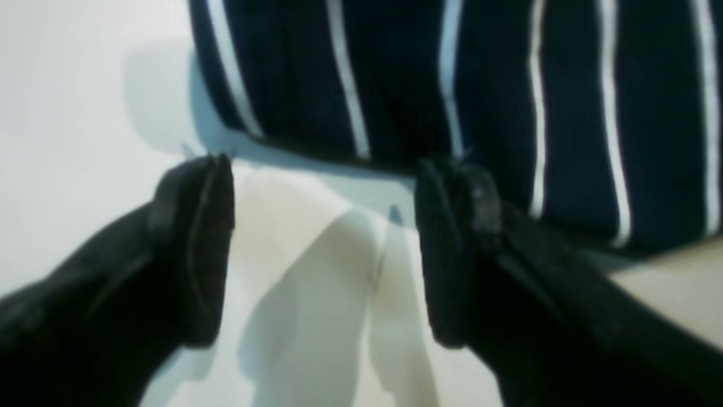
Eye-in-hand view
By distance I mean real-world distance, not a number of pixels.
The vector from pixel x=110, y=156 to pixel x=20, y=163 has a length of 1 inch.
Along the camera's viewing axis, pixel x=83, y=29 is 5 inches out.
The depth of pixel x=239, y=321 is 5 inches.
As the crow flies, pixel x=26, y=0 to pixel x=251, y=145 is 3 inches.
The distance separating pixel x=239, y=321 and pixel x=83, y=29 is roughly 4 inches.
